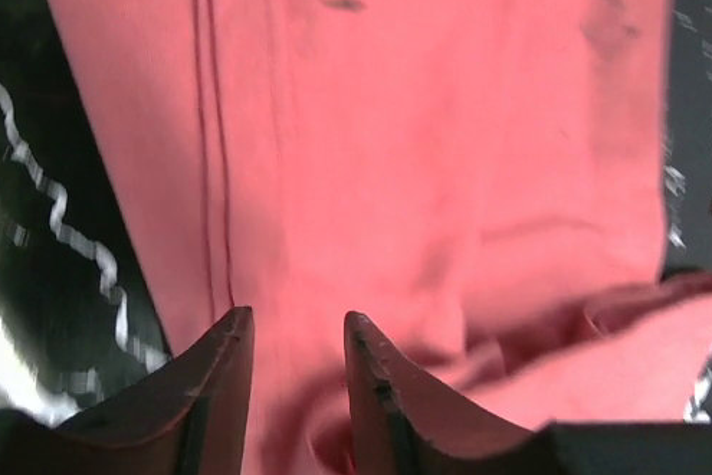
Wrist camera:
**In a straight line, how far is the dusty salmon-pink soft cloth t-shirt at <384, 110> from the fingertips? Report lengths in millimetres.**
75 millimeters

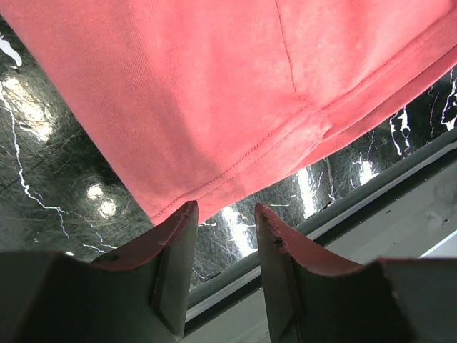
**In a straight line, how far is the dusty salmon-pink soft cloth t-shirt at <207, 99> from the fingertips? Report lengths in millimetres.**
58 millimeters

